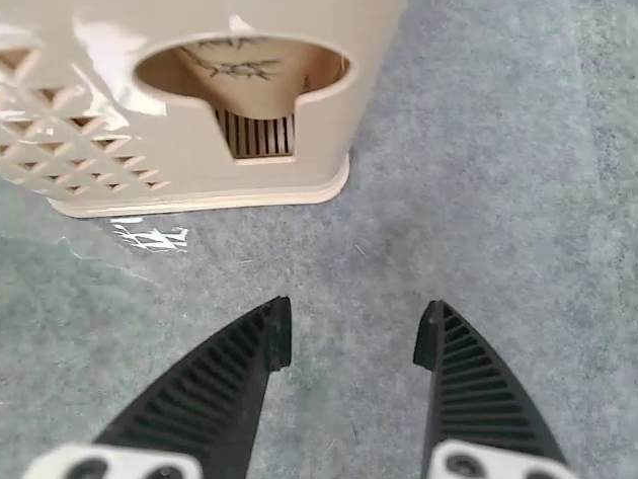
- Estimate depth: pixel column 77, row 105.
- 116 mm
- Can you tell how far pixel column 225, row 358 is from the camera?
- 104 mm
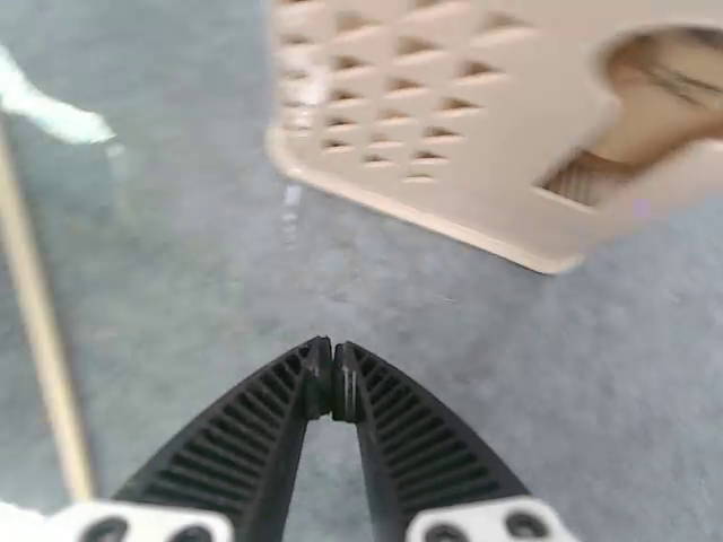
- Estimate depth: pixel column 124, row 96.
- 216 mm
- Can you tell how far pixel column 591, row 238 is from the camera?
- 192 mm
